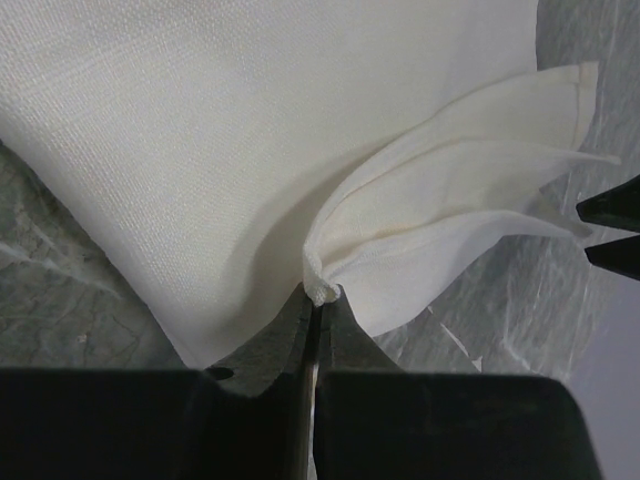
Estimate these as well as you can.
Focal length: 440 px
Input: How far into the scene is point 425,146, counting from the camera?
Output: By my estimate, point 425,146 is 187 mm from the camera.
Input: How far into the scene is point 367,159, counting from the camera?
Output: By my estimate, point 367,159 is 172 mm from the camera.
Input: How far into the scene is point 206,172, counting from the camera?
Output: By my estimate, point 206,172 is 131 mm from the camera.
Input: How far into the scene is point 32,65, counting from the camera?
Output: By my estimate, point 32,65 is 97 mm from the camera.
